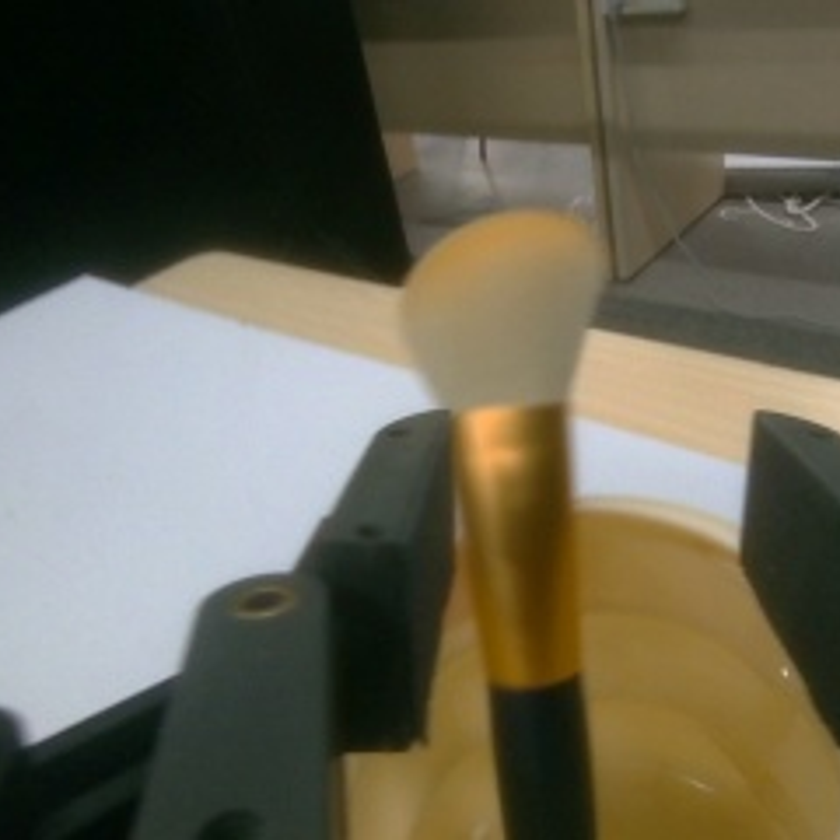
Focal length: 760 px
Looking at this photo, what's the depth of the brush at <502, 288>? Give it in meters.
Roughly 0.095 m from the viewpoint.
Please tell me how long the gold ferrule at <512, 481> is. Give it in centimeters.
Probably 3.7 cm.
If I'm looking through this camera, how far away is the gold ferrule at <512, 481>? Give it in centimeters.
Roughly 9.9 cm from the viewpoint.
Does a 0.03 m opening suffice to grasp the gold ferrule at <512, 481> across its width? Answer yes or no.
Yes.
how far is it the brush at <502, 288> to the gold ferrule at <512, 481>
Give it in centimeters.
2.5 cm or so.
